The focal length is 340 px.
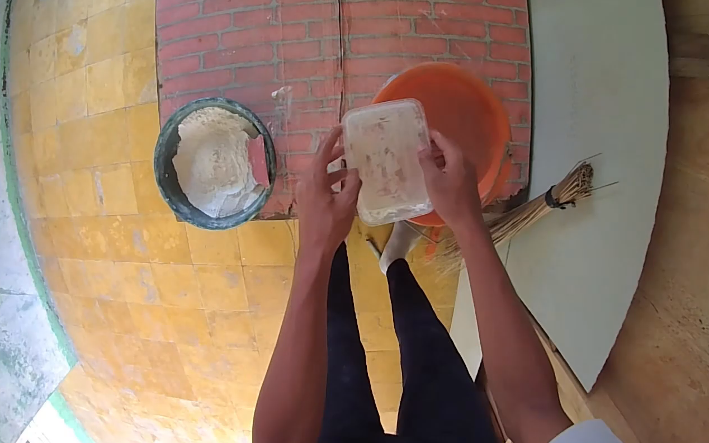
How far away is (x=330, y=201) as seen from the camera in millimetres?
416

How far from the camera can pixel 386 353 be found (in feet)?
4.408

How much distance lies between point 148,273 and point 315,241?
3.702ft

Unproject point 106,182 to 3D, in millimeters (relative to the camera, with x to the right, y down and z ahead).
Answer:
(-957, -148, 1068)

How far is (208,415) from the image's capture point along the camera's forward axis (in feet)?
4.924

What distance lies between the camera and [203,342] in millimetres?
1321

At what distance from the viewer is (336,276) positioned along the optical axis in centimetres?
88.5

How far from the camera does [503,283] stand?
389 mm

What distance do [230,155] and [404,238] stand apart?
0.643m

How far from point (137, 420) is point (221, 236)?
1.475 metres

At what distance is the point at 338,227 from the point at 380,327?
0.985 meters

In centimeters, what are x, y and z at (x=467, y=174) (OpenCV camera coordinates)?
(14.9, -6.1, 43.6)

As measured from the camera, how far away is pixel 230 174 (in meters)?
0.661

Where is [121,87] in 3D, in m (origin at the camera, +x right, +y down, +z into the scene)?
(-0.831, -0.477, 0.950)

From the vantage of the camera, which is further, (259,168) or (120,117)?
(120,117)

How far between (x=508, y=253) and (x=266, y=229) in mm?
796

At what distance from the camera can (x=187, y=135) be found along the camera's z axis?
2.064 feet

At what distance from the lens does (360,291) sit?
1.242m

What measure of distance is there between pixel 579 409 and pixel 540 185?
47.3 centimetres
